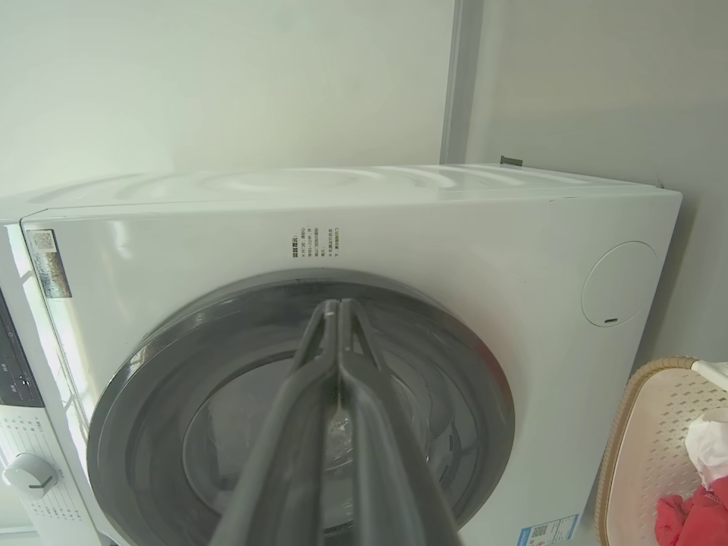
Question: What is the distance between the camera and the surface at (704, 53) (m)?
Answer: That's 0.450 m.

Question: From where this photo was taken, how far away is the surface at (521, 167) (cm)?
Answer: It's about 83.3 cm away.

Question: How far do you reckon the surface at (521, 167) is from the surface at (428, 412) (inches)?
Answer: Estimated: 24.0 in.

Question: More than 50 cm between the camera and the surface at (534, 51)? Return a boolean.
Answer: True

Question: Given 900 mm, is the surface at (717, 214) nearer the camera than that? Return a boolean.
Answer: True

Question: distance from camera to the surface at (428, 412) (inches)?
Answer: Maybe 17.7 in.

